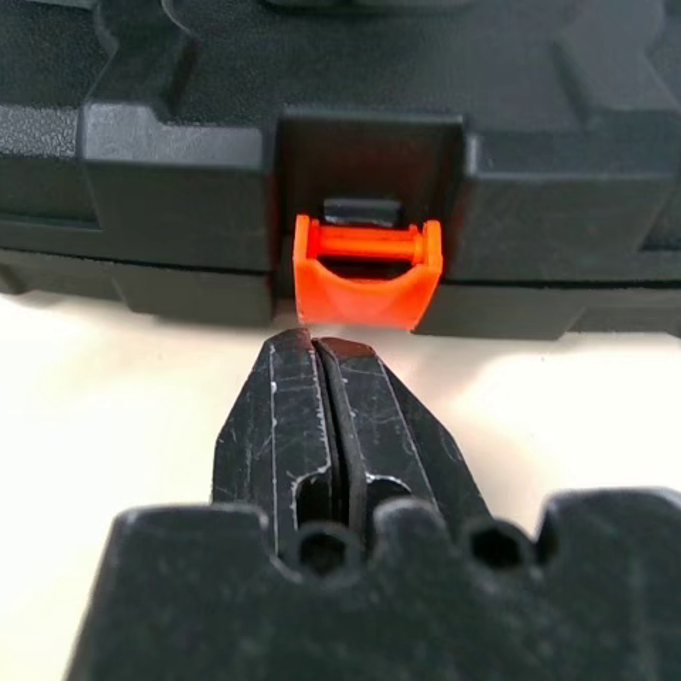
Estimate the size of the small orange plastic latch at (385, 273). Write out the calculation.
Real span ~ 2.7 cm
Edges: (294, 269), (440, 276)
Span in the image = sqrt((440 - 294)**2 + (276 - 269)**2) = 146 px
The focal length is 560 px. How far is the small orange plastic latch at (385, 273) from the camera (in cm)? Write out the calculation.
Depth = focal length * real span / span in the image = 560 * 2.7 / 146 = 10.4 cm
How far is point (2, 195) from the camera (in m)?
0.117
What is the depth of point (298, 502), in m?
0.064
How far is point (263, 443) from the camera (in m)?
0.070
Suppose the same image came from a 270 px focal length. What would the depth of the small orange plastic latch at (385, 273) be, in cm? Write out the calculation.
Depth = focal length * real span / span in the image = 270 * 2.7 / 146 = 5.0 cm
